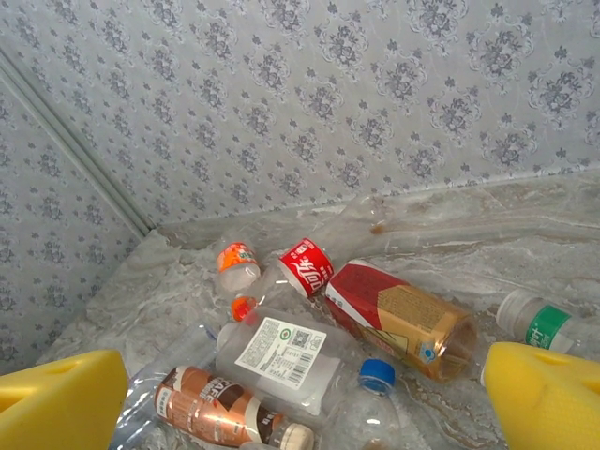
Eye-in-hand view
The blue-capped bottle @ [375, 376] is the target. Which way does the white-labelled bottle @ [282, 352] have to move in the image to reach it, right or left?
right

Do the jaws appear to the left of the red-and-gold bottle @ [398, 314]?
yes

